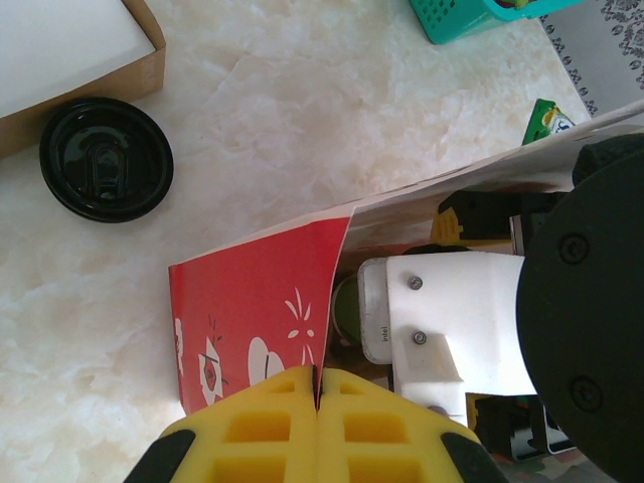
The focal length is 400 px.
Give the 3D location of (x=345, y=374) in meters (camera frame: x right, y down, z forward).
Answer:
(0.007, 0.028, 0.087)

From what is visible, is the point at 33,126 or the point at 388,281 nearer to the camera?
the point at 388,281

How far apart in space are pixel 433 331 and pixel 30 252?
29.3cm

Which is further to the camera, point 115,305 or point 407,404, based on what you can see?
point 115,305

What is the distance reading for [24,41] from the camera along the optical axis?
27.8cm

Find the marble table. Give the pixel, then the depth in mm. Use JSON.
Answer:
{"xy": [352, 121], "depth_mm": 425}

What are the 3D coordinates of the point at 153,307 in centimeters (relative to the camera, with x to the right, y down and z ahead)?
(-13.0, 5.0, 31.7)

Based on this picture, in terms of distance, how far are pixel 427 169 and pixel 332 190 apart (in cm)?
12.8

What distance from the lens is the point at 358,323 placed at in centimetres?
27.8

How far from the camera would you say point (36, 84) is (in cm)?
27.7

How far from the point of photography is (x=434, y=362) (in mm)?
137

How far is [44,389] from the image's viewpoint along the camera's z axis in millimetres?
279

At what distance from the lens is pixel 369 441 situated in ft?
0.243

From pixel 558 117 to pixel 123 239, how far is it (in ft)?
1.851

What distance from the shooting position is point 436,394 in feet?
0.420

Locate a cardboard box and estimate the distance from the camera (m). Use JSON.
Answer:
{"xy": [60, 60], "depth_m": 0.285}

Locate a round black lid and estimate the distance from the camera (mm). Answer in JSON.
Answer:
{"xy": [106, 158], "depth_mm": 300}

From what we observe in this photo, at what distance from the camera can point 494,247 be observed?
20.3cm

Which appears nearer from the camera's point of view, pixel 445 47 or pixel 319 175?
pixel 319 175

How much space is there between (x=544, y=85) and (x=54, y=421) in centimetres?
69.8

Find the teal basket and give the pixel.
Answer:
[453, 15]
